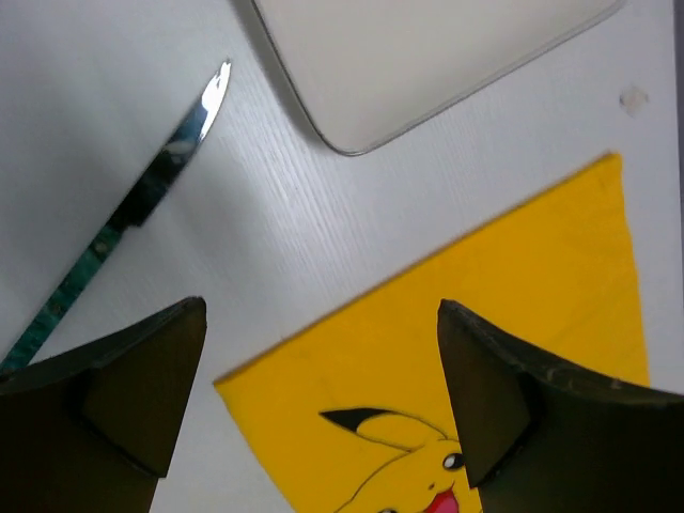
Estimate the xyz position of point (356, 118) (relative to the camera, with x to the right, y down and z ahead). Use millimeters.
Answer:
(15, -94, 278)

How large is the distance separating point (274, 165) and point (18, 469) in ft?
0.74

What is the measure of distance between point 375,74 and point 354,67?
0.01 meters

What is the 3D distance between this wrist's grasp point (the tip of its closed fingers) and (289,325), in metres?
0.16

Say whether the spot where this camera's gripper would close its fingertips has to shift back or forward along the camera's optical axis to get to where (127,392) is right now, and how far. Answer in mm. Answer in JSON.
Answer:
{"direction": "back", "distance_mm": 54}

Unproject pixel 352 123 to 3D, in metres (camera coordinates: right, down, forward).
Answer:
(0.012, -0.091, 0.278)

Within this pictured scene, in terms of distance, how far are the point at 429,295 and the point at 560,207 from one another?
5.49 inches

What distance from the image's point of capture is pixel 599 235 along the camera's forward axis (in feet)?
1.25

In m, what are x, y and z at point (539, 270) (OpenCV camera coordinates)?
(0.182, 0.009, 0.369)

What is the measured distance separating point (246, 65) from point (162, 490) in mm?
303

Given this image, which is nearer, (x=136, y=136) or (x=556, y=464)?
(x=556, y=464)

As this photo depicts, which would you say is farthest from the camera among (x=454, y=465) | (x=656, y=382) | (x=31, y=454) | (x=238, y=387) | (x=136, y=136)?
(x=656, y=382)

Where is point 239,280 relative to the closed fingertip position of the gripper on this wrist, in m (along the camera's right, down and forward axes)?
(-0.058, -0.003, 0.134)

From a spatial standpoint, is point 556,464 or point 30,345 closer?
point 556,464

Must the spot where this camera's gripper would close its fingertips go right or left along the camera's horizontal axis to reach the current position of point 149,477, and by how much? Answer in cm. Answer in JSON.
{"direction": "left", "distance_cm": 4.2}

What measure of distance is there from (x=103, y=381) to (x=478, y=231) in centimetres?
30.2

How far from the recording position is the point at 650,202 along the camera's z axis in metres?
0.40

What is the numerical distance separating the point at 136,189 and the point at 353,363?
0.20m

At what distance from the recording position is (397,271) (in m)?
0.32

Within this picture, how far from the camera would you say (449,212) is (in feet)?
1.06

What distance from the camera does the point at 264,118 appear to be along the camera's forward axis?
10.21 inches

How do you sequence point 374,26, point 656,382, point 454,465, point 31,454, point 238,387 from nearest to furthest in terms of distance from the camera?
1. point 31,454
2. point 374,26
3. point 238,387
4. point 454,465
5. point 656,382

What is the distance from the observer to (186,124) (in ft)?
0.81

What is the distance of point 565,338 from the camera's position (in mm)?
406

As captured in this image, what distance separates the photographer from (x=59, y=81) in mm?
221

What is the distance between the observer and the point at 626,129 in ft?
1.18

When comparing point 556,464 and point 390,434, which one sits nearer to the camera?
point 556,464
